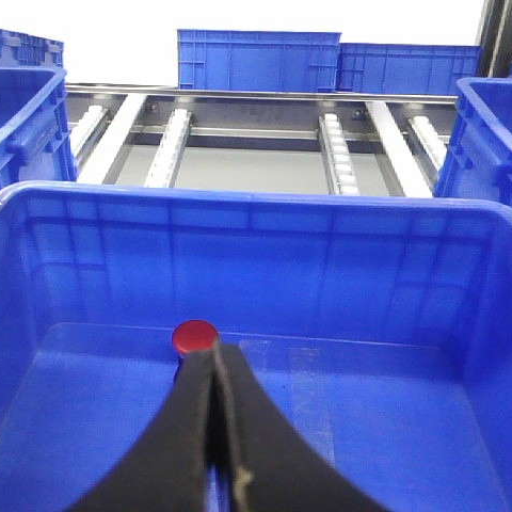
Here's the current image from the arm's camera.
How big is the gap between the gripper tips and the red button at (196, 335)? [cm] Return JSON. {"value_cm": 31.9}
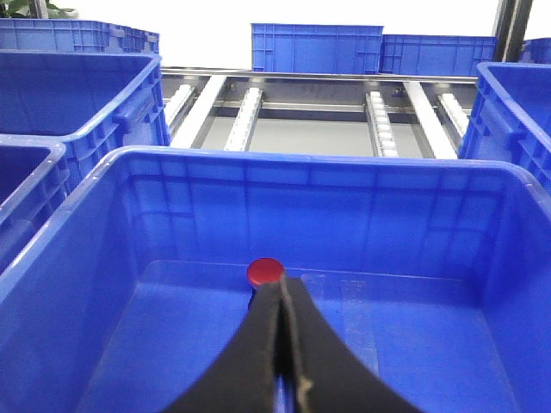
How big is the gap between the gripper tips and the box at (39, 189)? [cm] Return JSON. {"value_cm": 37.4}
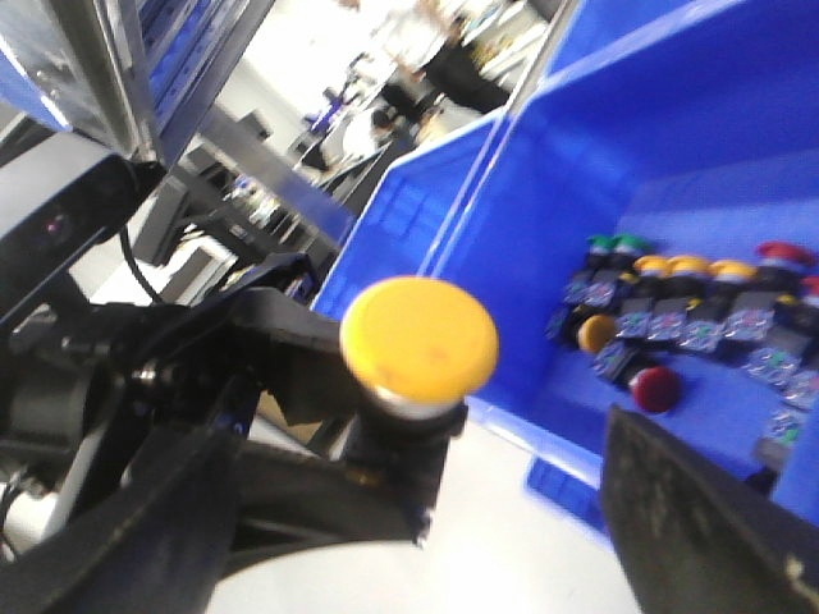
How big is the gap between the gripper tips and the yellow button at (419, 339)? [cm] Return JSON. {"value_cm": 3.4}
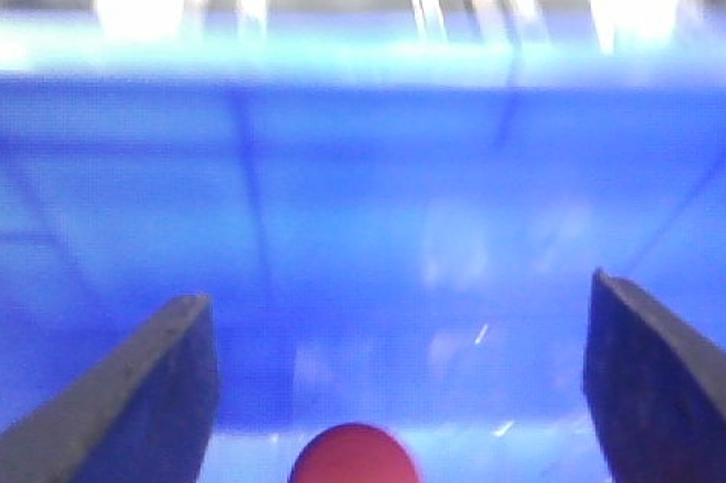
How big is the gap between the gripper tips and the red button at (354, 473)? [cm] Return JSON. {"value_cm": 12.4}
